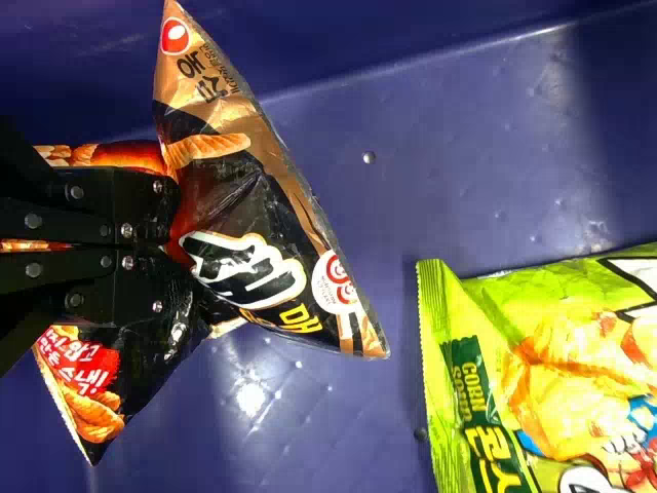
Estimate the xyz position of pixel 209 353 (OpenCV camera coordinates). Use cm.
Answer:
(-6.8, 6.1, 22.4)

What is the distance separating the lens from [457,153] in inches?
8.45

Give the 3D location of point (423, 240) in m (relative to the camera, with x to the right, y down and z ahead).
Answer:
(0.047, -0.002, 0.212)

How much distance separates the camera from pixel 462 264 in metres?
0.21

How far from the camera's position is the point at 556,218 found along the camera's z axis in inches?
8.11

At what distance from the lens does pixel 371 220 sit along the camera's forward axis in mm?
217

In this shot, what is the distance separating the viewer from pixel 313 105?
0.23 meters

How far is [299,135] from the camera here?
0.23 metres

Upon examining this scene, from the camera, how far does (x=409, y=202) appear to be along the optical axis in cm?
21.5

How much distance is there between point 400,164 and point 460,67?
2.49 inches

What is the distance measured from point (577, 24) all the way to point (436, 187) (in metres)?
0.12

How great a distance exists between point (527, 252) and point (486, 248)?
0.81 inches

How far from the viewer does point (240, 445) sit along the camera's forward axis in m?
0.22

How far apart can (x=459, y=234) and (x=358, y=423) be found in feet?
0.37
